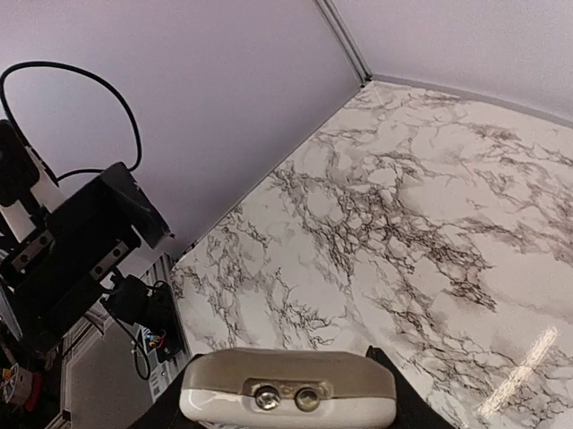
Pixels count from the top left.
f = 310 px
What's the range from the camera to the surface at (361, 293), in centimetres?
Its depth is about 39.8 centimetres.

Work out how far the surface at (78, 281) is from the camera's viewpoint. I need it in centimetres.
17.9 centimetres, roughly.

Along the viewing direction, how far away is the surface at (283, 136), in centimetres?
Around 78.2 centimetres.

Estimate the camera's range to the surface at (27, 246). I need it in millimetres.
Around 162 millimetres.

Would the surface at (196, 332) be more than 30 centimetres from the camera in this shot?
yep

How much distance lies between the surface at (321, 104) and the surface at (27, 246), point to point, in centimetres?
It's about 76.1 centimetres.

